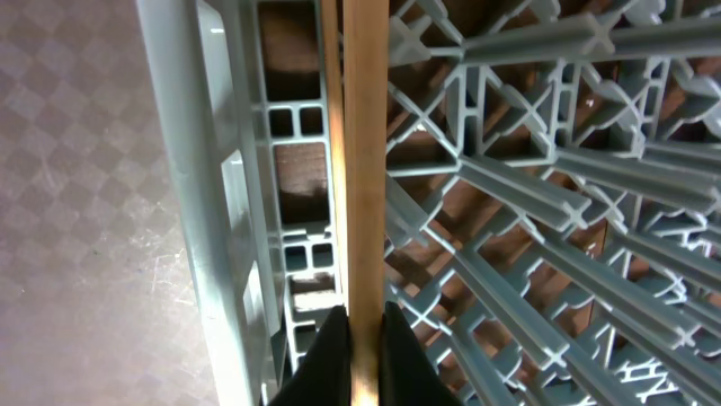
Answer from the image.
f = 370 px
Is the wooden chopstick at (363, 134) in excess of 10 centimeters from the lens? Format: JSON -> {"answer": false}
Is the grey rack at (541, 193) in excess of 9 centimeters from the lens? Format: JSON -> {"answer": true}
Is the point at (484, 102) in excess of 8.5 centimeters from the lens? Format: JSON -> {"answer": true}
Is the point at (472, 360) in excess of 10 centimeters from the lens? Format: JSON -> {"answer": true}
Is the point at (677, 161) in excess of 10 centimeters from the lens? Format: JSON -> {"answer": true}
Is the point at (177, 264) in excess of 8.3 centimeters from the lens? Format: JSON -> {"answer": true}
